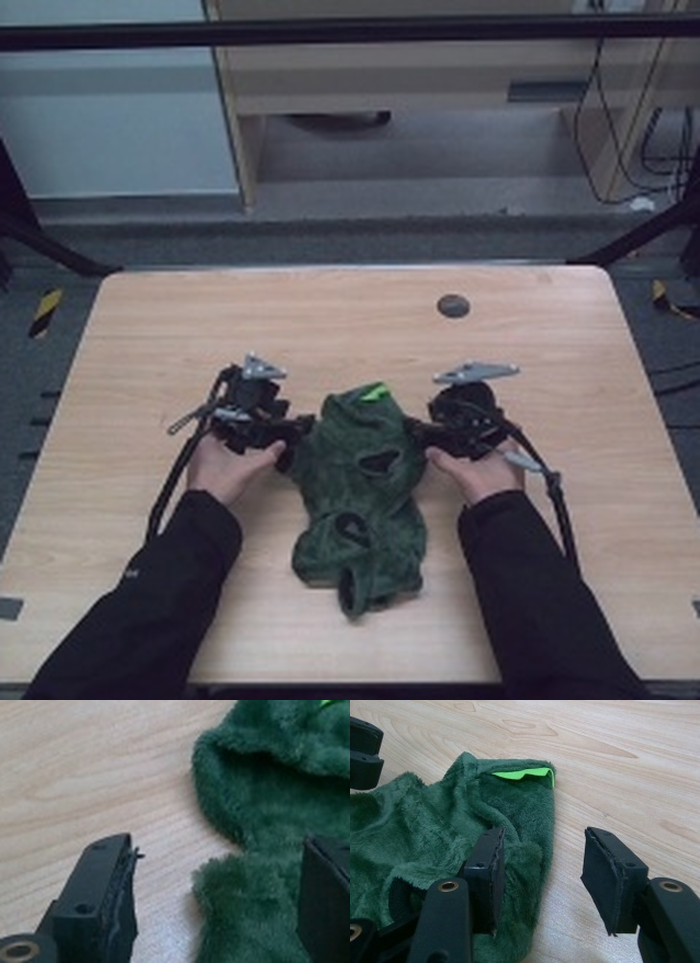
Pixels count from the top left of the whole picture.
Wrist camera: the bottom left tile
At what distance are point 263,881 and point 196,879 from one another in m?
0.02

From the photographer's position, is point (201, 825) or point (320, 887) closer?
point (320, 887)

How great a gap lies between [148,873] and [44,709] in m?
0.08

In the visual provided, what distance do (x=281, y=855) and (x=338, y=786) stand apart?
4.5 cm

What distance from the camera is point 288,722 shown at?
15.6 cm

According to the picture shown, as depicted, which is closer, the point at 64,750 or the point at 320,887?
the point at 320,887

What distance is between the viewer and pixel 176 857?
152mm

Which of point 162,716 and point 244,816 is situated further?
point 162,716

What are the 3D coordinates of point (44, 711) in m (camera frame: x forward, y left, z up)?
(0.175, 0.048, 0.044)

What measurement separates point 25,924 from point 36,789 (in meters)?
0.05

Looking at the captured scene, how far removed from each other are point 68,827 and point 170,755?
0.05m

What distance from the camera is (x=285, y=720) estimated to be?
0.16 m

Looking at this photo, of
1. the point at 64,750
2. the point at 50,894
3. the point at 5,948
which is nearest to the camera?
the point at 5,948

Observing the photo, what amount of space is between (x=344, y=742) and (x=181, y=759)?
2.18 inches

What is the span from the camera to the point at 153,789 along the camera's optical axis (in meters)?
0.16

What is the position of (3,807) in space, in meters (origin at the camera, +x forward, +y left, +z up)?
(0.155, 0.056, 0.008)

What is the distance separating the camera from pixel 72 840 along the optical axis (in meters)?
0.15

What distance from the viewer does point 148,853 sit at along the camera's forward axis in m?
0.15

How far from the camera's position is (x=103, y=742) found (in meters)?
0.17

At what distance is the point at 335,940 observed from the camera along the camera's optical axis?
0.270 feet

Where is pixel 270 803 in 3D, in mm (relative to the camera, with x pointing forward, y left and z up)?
(157, -32, 9)

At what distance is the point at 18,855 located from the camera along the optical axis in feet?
0.48

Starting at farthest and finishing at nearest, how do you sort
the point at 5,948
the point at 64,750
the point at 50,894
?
the point at 64,750 > the point at 50,894 > the point at 5,948
